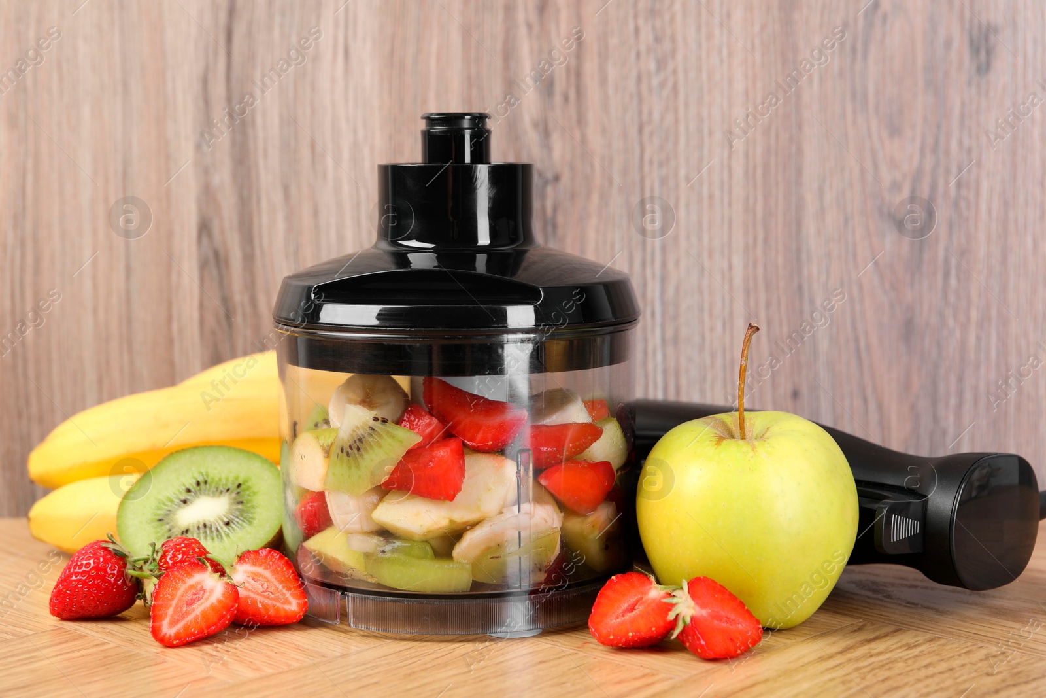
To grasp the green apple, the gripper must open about 7.8cm.
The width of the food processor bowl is 11.8cm.
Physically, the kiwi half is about 6.4cm in length.
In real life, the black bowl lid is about 11.8cm long.
